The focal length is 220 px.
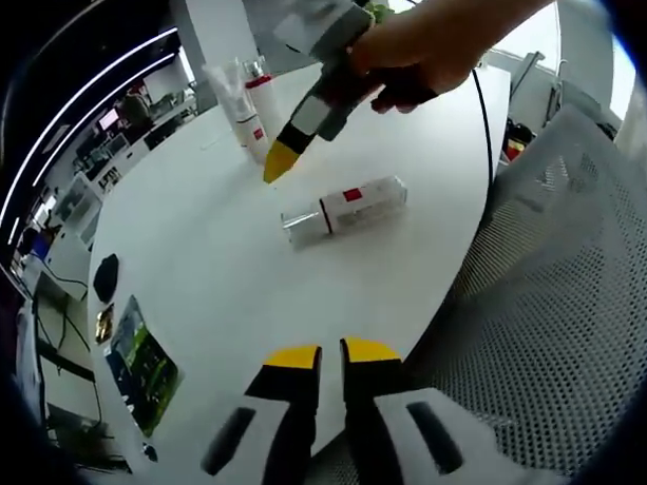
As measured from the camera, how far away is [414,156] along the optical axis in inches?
10.75

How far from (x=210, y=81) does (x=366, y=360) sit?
0.360 meters

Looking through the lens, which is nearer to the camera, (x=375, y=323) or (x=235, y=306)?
(x=375, y=323)

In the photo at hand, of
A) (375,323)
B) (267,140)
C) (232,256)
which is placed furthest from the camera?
(267,140)

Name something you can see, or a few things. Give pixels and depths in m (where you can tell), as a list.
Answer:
- grey mesh chair (559, 302)
- red square label (351, 194): 0.206 m
- tall white tube (230, 94): 0.249 m
- red collar (258, 82): 0.267 m

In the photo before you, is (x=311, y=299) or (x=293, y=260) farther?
(x=293, y=260)

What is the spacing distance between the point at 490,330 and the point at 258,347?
0.182m

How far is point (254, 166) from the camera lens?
13.39 inches

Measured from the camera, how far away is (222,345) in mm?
171

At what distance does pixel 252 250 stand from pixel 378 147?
0.745 ft

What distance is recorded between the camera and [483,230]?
0.184 metres

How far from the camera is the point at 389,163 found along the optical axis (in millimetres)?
271

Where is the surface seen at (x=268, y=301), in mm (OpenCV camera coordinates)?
(-49, 52, 190)

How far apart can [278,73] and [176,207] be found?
11.315 feet

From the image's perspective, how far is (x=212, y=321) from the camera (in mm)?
187

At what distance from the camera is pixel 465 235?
185 millimetres

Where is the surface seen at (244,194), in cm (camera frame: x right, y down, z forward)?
(-11.2, -6.7, 29.6)

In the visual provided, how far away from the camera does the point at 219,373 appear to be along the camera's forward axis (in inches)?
6.07
